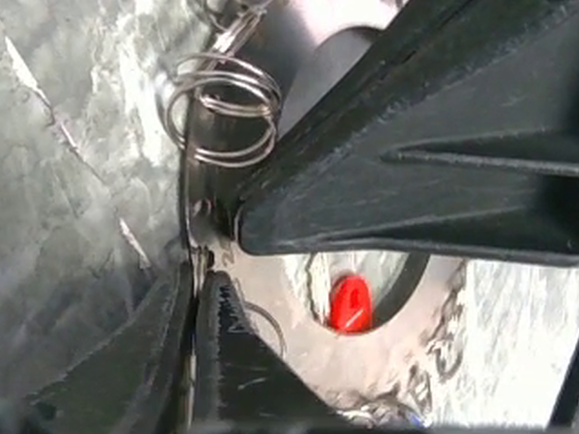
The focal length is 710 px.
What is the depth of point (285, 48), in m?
0.175
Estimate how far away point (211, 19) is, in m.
0.156
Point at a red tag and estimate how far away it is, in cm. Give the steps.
Location: (349, 318)
Edges: (350, 276), (350, 333)
Apparent size = 333 − 276 = 57 px
Physical size ≈ 1.6 cm
Depth = focal length × physical size / apparent size = 710 × 1.6 / 57 = 19.9 cm
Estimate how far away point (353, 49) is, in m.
0.198
